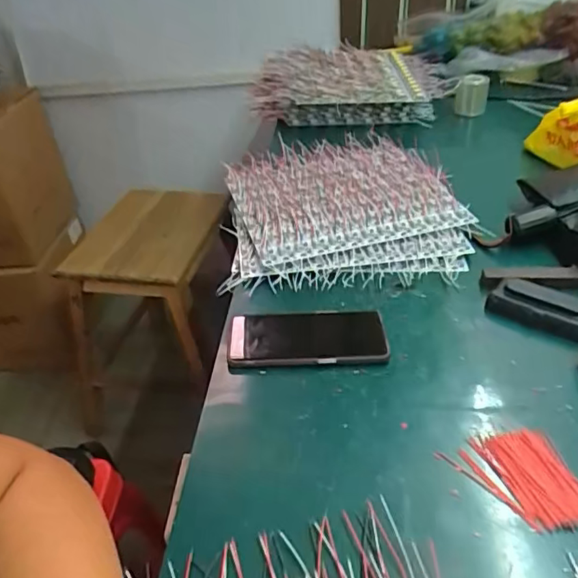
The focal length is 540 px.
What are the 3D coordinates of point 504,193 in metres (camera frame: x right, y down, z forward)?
(0.421, -0.186, 1.058)

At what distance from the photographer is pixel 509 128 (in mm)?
1050

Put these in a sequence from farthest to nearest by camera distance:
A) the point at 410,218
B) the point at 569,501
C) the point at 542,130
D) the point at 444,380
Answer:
the point at 542,130, the point at 410,218, the point at 444,380, the point at 569,501

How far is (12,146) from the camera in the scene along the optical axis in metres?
1.322

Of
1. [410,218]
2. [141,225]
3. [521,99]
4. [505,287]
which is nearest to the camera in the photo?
[505,287]

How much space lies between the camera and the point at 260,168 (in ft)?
2.797

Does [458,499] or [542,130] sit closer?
[458,499]

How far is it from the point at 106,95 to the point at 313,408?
1208 mm

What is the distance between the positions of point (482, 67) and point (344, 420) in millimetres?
873

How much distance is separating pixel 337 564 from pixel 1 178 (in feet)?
4.117

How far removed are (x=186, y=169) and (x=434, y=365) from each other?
0.995 meters

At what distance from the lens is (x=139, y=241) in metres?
1.151

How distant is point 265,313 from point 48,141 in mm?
1064

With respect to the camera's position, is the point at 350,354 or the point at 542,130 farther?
the point at 542,130

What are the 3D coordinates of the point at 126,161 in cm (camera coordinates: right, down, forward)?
(-45.2, -35.5, 150.7)

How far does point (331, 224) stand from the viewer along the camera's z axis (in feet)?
2.314

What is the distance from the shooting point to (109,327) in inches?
65.33

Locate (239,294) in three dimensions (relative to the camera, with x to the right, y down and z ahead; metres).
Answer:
(-0.059, 0.006, 0.646)

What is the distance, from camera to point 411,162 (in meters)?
0.814

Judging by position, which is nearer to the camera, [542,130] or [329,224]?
[329,224]

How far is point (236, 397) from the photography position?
52.5 centimetres

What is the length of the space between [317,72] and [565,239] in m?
0.588

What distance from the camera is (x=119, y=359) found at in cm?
172.9
